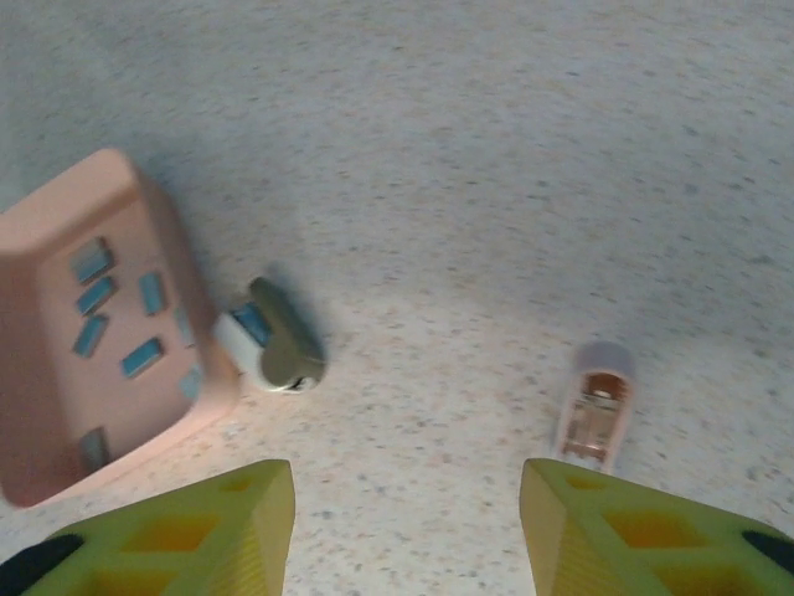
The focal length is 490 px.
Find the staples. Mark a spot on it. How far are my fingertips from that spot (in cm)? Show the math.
Where the fingertips would meet: at (406, 483), depth ≈ 9.3 cm
Staples: at (139, 358), depth ≈ 29.2 cm
Ahead = object depth - fingertip depth = 29.2 - 9.3 = 19.9 cm
Right of the fingertips ≈ -15.8 cm
Down from the fingertips ≈ -0.1 cm
Distance = √(ahead² + right² + down²) = √(19.9² + (-15.8)² + (-0.1)²) = 25.4 cm
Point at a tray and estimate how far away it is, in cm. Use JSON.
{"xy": [124, 168], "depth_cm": 30.5}
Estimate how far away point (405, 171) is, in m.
0.28
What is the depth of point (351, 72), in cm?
31.3
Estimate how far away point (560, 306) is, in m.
0.24
